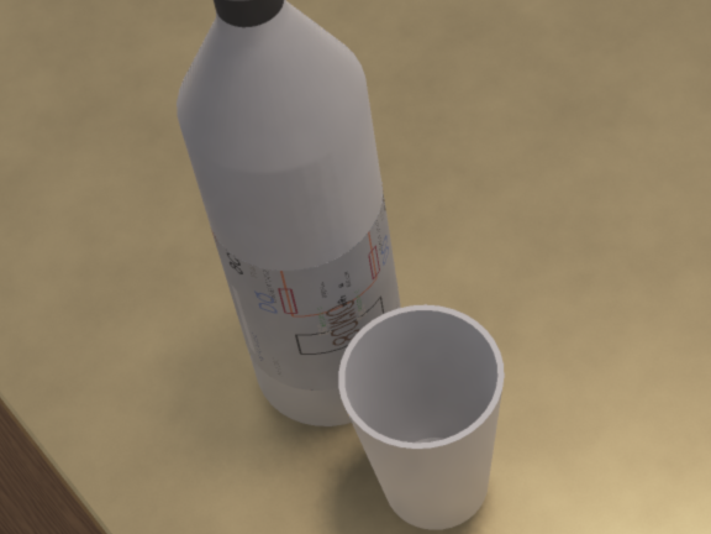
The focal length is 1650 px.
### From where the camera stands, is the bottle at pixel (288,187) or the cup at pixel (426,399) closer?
the bottle

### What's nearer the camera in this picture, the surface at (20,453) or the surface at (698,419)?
the surface at (698,419)

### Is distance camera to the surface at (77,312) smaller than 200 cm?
yes

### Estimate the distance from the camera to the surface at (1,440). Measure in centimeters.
~189.2 cm

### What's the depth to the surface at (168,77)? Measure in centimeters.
~107.9 cm

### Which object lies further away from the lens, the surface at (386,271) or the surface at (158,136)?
the surface at (158,136)

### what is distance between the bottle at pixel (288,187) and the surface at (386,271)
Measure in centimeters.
~12.2 cm

